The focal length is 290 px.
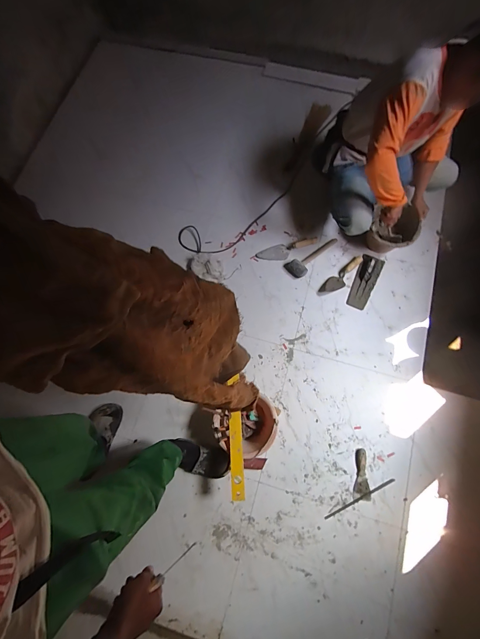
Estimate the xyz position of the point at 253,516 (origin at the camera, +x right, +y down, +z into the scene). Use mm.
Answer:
(58, 838, 1220)

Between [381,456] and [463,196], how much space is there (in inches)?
69.32

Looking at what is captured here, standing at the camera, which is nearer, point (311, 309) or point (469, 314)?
point (311, 309)

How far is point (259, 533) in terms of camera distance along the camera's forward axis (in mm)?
1205

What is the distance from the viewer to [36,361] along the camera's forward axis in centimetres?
25.7

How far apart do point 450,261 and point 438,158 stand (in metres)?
0.930

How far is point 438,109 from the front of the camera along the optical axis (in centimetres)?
111.6

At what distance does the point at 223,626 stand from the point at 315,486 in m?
0.629

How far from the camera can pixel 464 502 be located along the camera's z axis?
1.347m

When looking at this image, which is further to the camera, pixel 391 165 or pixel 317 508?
pixel 317 508

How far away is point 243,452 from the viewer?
1.139 metres

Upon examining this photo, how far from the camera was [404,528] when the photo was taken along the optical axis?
117.3 cm

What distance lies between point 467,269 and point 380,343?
1.097 metres

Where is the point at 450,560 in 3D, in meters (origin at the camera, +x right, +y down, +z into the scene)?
(0.934, 1.068, 1.243)

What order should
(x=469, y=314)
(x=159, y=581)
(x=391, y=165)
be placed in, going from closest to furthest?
(x=159, y=581), (x=391, y=165), (x=469, y=314)

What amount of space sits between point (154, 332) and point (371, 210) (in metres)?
1.254

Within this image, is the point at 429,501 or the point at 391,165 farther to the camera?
the point at 429,501

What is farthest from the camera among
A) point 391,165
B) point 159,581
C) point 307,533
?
point 307,533

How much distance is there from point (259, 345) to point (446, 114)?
4.217ft

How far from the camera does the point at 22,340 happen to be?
0.799 ft

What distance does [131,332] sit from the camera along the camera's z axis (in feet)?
1.022

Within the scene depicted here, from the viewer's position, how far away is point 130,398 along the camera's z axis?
1352mm

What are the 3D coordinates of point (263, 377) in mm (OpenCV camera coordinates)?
(112, 280, 1371)
